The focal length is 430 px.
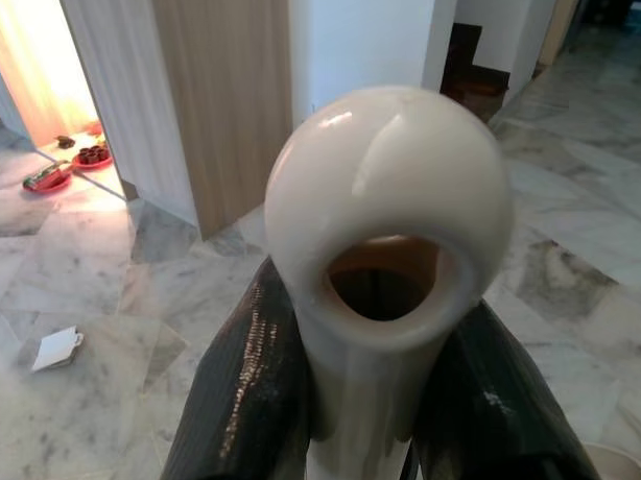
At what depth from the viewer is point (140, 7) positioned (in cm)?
92.4

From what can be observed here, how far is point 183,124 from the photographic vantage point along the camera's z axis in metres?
1.079

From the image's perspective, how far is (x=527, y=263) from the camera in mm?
1242

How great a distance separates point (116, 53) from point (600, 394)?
1389 mm

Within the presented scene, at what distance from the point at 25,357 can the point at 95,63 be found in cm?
77.3

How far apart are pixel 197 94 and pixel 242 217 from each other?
1.414 feet

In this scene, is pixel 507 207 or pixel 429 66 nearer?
pixel 507 207

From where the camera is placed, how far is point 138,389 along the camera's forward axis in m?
0.911

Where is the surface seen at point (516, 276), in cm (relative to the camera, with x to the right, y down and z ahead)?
(55.6, 10.2, 120.0)

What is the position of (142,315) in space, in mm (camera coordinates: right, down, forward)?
(-447, 190, 1064)

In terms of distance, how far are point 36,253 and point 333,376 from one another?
1.450m

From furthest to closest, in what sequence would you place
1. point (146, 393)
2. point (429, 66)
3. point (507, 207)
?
point (429, 66)
point (146, 393)
point (507, 207)

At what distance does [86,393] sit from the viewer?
90.2cm

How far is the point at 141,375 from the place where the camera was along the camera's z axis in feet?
3.070

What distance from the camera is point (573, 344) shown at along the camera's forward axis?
101.0 centimetres

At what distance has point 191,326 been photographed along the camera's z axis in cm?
103.9

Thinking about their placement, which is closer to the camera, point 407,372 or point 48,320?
point 407,372
